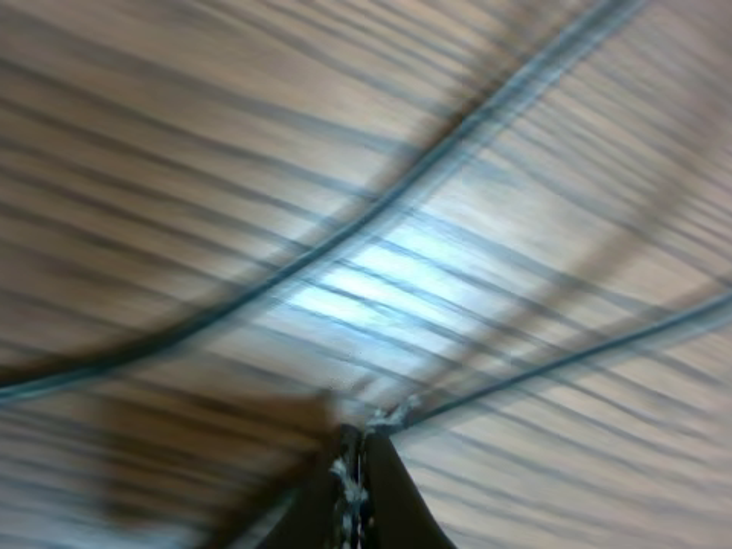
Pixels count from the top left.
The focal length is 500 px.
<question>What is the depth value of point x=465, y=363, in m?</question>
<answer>Approx. 0.115 m</answer>
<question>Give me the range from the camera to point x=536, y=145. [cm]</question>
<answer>Approx. 11.7 cm</answer>
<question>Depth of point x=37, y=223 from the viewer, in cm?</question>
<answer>Approx. 9.1 cm</answer>
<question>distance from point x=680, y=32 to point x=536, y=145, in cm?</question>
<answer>Approx. 5.3 cm</answer>
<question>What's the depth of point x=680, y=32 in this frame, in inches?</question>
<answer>Approx. 5.0 in</answer>
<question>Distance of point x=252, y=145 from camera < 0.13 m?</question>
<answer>Yes</answer>
